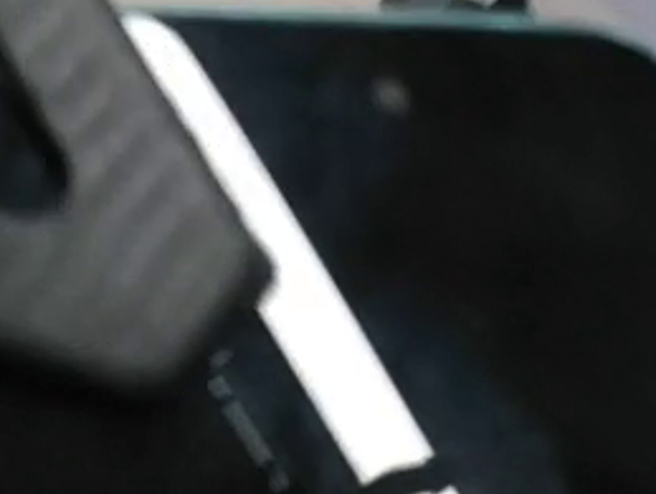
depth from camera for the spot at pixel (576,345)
Somewhere near 3.9 in.
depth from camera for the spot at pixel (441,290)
Somewhere near 4.0 in.
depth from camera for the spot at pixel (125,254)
Somewhere near 3.7 in.
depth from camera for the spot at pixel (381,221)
Somewhere near 4.0 in.
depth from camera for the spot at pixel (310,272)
Somewhere near 4.0 in.
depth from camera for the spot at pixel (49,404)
Somewhere near 3.8 in.
